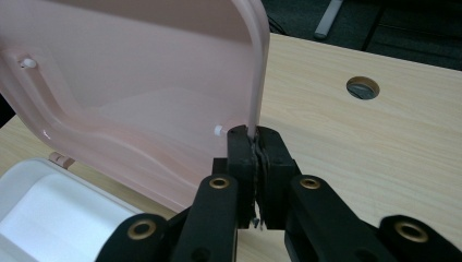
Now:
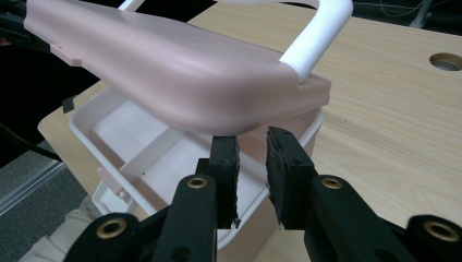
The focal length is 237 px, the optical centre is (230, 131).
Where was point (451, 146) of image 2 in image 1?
[374, 199]
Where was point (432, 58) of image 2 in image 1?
[348, 82]
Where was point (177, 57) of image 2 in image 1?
out of view
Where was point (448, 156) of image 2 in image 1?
[372, 212]
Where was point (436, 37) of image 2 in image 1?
[350, 56]
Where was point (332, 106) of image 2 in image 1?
hidden
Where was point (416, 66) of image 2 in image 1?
[335, 95]
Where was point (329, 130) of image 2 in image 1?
hidden
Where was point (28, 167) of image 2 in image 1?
out of view
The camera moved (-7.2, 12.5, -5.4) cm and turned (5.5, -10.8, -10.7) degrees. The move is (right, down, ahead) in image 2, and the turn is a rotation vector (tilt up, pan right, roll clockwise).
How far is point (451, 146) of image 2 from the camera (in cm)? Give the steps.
In image 1: (374, 199)
Lens distortion: small
Without the rotation = (374, 199) rotated by (-5.5, 10.8, 10.7) degrees = (430, 272)
Parallax in y = 272 - 146 = 126 px
Pixels from centre = 272 - 131 = 141 px
Depth = (focal length * move down - pixels from centre * move ahead) / parallax = (237 * 12.5 - 141 * (-5.4)) / 126 = (2962.5 - (-761.4)) / 126 = 3723.9 / 126 = 29.6 cm
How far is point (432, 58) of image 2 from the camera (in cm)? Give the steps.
In image 1: (348, 82)
Lens distortion: small
Without the rotation = (348, 82) rotated by (-5.5, 10.8, 10.7) degrees = (414, 130)
Parallax in y = 130 - 58 = 72 px
Pixels from centre = 130 - 131 = -1 px
Depth = (focal length * move down - pixels from centre * move ahead) / parallax = (237 * 12.5 - (-1) * (-5.4)) / 72 = (2962.5 - 5.4) / 72 = 2957.1 / 72 = 41.1 cm
